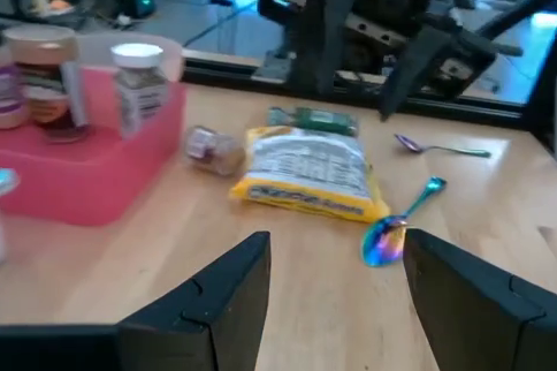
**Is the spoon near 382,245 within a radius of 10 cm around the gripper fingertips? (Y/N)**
N

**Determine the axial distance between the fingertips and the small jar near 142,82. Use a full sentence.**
To be level with the small jar near 142,82, the gripper must still advance 27.7 cm.

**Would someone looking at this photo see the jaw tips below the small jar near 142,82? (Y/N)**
Y.

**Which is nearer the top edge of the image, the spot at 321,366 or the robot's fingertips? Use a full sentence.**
The robot's fingertips are nearer the top of the image than the spot at 321,366.

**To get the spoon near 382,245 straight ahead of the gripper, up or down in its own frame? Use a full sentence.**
In gripper coordinates, the vertical direction toward the spoon near 382,245 is down.

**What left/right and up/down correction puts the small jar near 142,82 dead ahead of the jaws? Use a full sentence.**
For the TCP to aim directly at the small jar near 142,82, the required in-plane correction is 16.6 cm to the left and 1.8 cm up.

